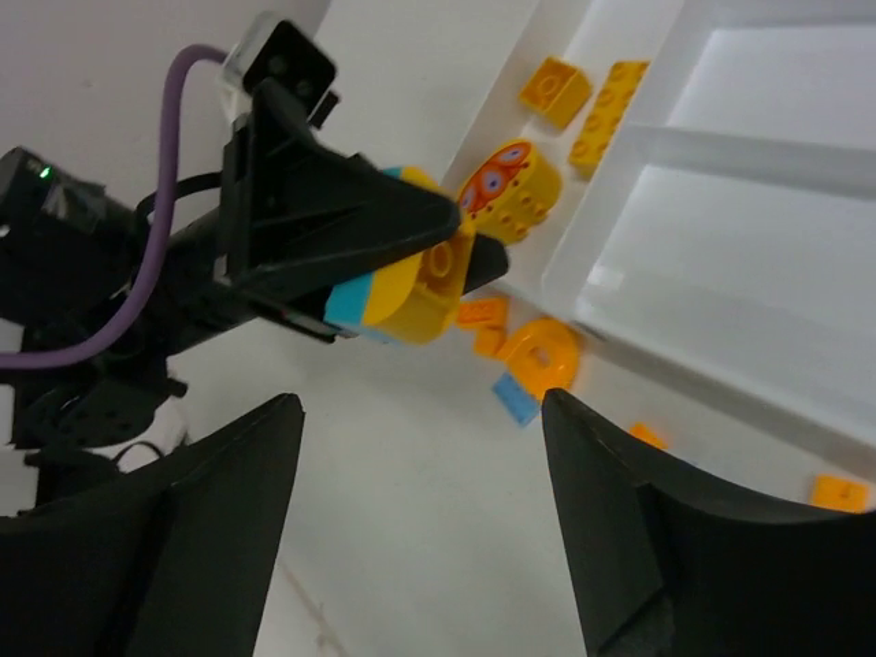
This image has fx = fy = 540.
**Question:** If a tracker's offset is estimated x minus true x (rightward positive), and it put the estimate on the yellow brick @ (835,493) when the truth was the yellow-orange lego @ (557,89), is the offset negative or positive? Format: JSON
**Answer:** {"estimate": "positive"}

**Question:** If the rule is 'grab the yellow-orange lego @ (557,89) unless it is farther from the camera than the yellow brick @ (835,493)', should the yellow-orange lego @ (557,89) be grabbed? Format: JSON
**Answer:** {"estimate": "no"}

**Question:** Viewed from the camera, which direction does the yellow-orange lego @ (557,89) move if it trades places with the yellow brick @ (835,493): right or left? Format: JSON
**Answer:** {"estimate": "right"}

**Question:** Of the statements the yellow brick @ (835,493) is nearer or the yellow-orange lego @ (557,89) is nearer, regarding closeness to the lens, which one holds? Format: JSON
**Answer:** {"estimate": "the yellow brick is nearer"}

